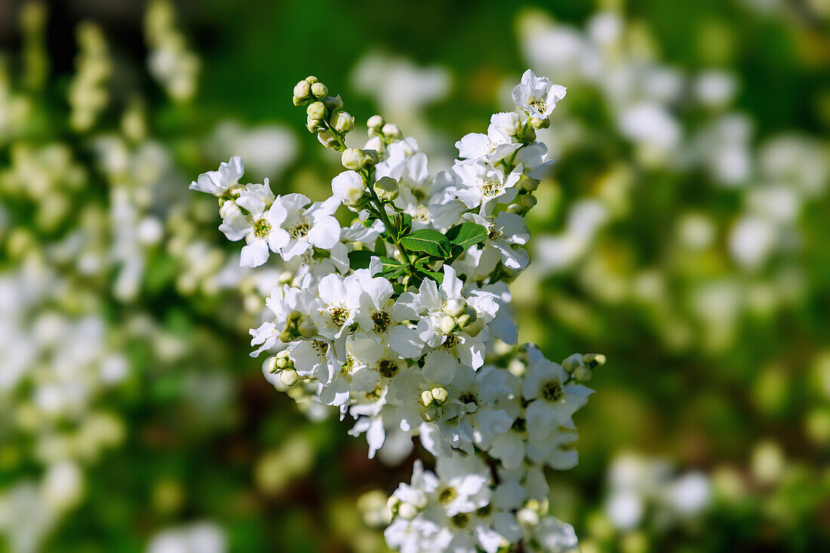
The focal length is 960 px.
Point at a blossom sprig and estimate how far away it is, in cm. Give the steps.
Position in the image: (420, 316)
Edges: (314, 77), (513, 549)
Size in the image = √((513 − 314)² + (549 − 77)²) = 512 px
Physical size ≈ 19.4 cm
Distance from the camera = focal length × physical size / size in the image = 960 × 19.4 / 512 = 36.4 cm
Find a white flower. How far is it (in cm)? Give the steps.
Position in the image: (549, 396)
Edges: (537, 348), (549, 432)
Size in the image = √((549 − 537)² + (432 − 348)²) = 85 px
Physical size ≈ 3.3 cm
Distance from the camera = focal length × physical size / size in the image = 960 × 3.3 / 85 = 37.3 cm
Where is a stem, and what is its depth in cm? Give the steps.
Position in the image: (378, 206)
Edges: (326, 123), (414, 271)
Size in the image = √((414 − 326)² + (271 − 123)²) = 172 px
Physical size ≈ 6.4 cm
Distance from the camera = focal length × physical size / size in the image = 960 × 6.4 / 172 = 35.7 cm
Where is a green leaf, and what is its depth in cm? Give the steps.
Position in the image: (428, 242)
Edges: (401, 238), (450, 247)
Size in the image = √((450 − 401)² + (247 − 238)²) = 50 px
Physical size ≈ 1.8 cm
Distance from the camera = focal length × physical size / size in the image = 960 × 1.8 / 50 = 34.6 cm
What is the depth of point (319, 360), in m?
0.343
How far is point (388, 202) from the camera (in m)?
0.360
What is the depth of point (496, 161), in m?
0.356
